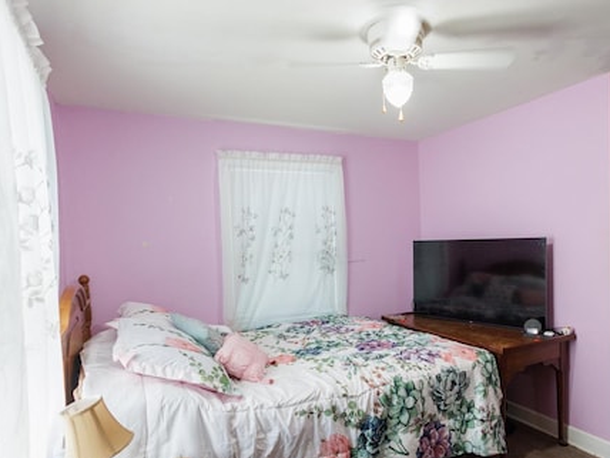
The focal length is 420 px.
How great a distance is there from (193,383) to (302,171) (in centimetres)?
220

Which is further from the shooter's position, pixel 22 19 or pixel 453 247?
pixel 453 247

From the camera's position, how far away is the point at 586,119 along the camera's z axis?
2.51 metres

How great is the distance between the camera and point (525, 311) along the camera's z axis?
2.73m

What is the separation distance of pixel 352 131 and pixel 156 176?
5.50ft

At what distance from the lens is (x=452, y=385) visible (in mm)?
2142

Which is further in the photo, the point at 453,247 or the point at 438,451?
the point at 453,247

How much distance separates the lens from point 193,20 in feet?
6.22

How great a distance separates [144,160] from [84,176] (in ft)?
1.29

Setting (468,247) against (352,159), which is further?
(352,159)

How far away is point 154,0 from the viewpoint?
175 cm

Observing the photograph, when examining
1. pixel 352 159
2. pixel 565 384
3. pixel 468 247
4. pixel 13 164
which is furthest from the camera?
pixel 352 159

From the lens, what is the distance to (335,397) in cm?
192

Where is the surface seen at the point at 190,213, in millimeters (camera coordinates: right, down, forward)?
(-849, -108, 3283)

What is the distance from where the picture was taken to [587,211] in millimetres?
2486

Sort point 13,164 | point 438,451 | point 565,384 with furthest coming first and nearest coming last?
point 565,384 → point 438,451 → point 13,164

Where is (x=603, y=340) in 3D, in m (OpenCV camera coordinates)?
(1.86, 0.69, 2.38)

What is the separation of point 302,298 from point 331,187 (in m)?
1.00

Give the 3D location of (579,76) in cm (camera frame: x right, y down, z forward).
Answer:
(167, -93, 245)

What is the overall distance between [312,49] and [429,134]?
6.82ft

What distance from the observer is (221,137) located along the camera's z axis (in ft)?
11.1

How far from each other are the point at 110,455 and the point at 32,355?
396mm

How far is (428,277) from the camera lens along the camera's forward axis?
352cm
